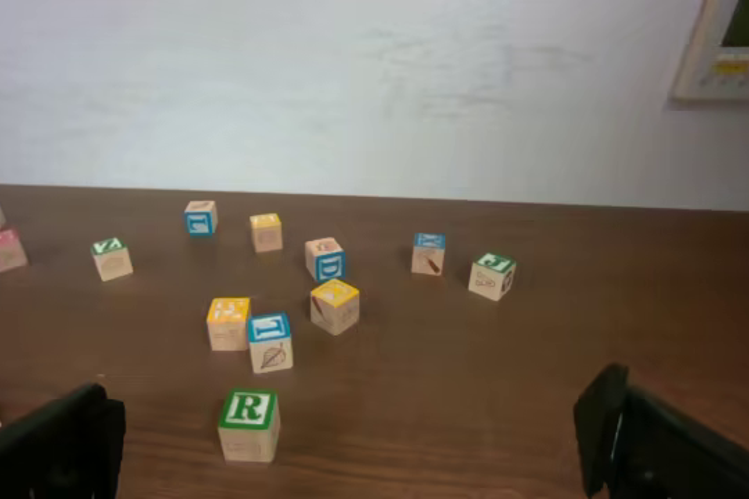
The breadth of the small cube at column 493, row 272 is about 0.037 m.
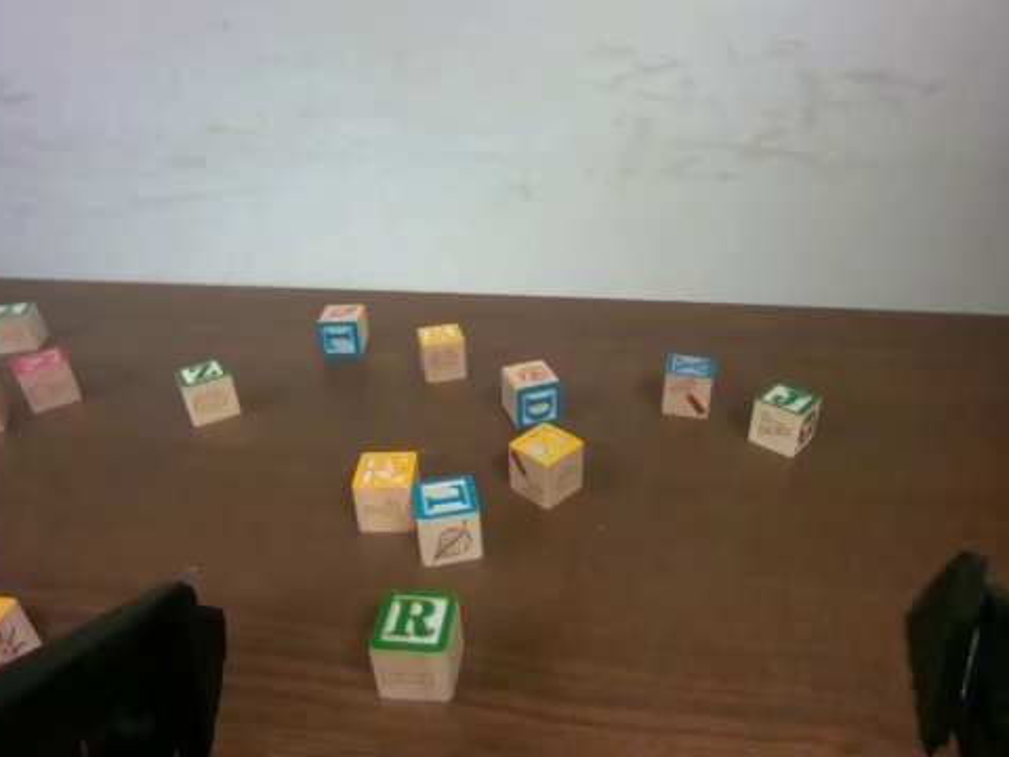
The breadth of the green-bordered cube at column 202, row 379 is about 0.031 m.
